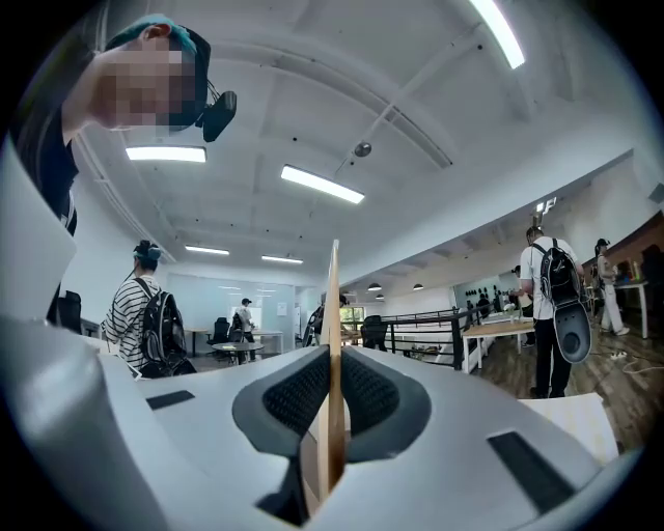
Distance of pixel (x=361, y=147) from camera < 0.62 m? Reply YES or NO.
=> NO.
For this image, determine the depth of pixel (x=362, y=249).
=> Roughly 4.35 m.
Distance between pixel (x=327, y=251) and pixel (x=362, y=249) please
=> Roughly 2.28 m.
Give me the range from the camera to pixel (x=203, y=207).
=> Roughly 3.44 m.
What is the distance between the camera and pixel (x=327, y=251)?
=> Roughly 6.34 m.
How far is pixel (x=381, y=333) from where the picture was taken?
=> Roughly 2.65 m.
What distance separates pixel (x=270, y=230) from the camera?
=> Roughly 4.85 m.
